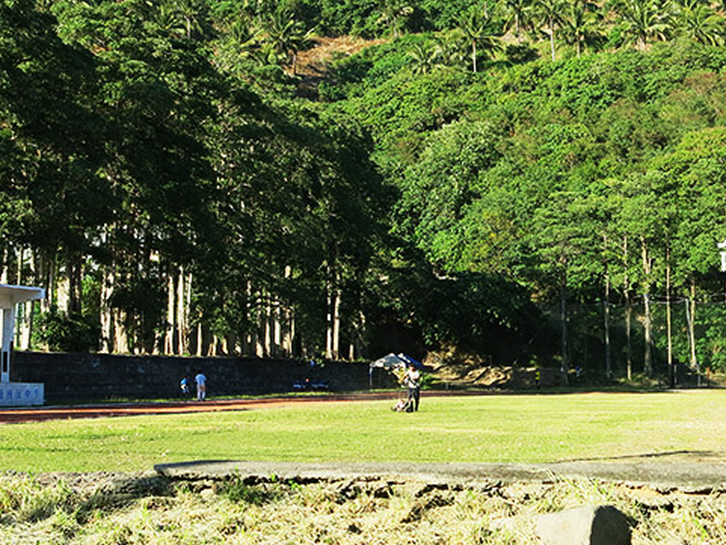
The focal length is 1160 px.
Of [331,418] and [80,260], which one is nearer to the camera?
[331,418]

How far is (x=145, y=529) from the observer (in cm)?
836

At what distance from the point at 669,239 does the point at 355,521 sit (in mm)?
51842

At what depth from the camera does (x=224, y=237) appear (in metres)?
39.4

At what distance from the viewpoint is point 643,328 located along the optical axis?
58849 mm

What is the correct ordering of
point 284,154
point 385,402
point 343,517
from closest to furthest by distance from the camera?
point 343,517 → point 385,402 → point 284,154

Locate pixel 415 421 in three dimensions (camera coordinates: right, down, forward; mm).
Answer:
(904, 2544, 19858)

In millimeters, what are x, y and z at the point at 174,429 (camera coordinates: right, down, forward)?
(-2755, 2295, 17295)

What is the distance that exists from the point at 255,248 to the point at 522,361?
22.3 metres

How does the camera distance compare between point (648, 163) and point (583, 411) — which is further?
point (648, 163)

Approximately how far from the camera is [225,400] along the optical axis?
34093mm

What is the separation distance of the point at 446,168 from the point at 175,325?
32.5 m

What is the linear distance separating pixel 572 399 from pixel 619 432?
2007 centimetres

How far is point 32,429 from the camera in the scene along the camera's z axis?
1724 cm

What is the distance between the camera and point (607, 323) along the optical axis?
186ft

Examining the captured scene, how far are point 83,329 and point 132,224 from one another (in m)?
4.23

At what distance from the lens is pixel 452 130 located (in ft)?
254

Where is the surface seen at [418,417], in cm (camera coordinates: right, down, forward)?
(105, 272, 2189)

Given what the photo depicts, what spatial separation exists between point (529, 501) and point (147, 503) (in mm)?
2862

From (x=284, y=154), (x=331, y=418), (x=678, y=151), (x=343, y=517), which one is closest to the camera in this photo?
(x=343, y=517)

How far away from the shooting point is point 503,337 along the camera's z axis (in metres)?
60.5

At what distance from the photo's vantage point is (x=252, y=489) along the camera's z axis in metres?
8.77

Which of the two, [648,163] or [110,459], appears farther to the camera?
[648,163]
